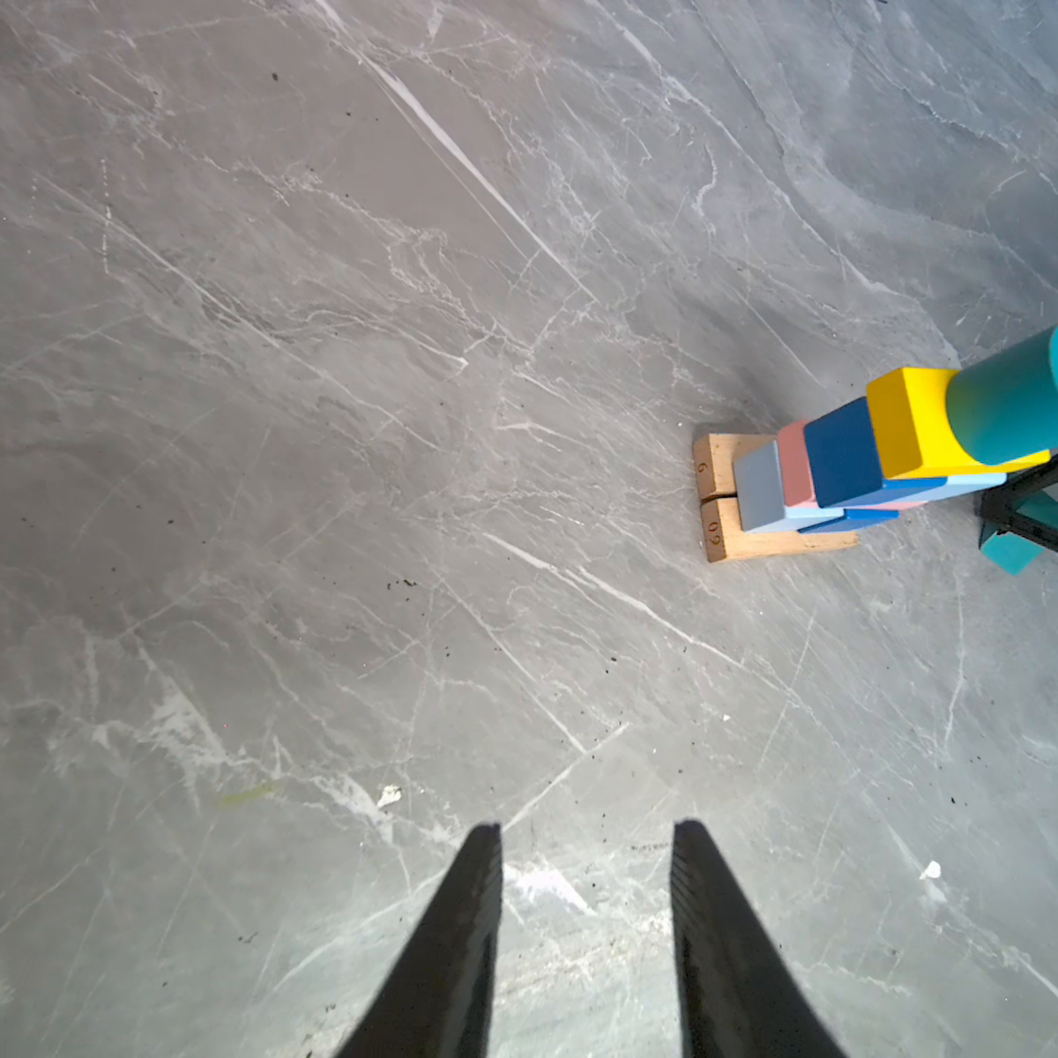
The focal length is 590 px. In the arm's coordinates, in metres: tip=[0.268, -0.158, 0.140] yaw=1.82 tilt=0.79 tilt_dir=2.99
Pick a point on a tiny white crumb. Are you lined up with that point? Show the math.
Tiny white crumb: at (391, 794)
Going straight down, the gripper lands at: (449, 762)
Gap right in the picture ≈ -0.019 m
Gap up in the picture ≈ -0.009 m
Picture right, in the arm's axes = (cos(yaw), sin(yaw)) = (cos(1.82), sin(1.82)) = (-0.247, 0.969)
Picture up, in the arm's axes = (-sin(yaw), cos(yaw)) = (-0.969, -0.247)
Move = gap right * picture right + gap up * picture up = -0.019 * (-0.247, 0.969) + (-0.009) * (-0.969, -0.247) = (0.013, -0.016) m
New position = tip + move = (0.268, -0.158) + (0.013, -0.016) = (0.281, -0.174) m
Length of the move = sqrt(0.013^2 + (-0.016)^2) = 0.021 m
Lined up (within 0.02 m)? 0.021 >= 0.02, so no
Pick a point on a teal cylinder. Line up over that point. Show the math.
Teal cylinder: at (1031, 393)
Going straight down, the gripper lands at: (449, 762)
Gap right in the picture ≈ 0.130 m
Gap up in the picture ≈ 0.096 m
Picture right, in the arm's axes = (cos(yaw), sin(yaw)) = (cos(1.82), sin(1.82)) = (-0.247, 0.969)
Picture up, in the arm's axes = (-sin(yaw), cos(yaw)) = (-0.969, -0.247)
Move = gap right * picture right + gap up * picture up = 0.130 * (-0.247, 0.969) + 0.096 * (-0.969, -0.247) = (-0.125, 0.102) m
New position = tip + move = (0.268, -0.158) + (-0.125, 0.102) = (0.143, -0.056) m
Length of the move = sqrt((-0.125)^2 + 0.102^2) = 0.161 m
Lined up to begin with (within 0.02 m)? 0.161 >= 0.02, so no
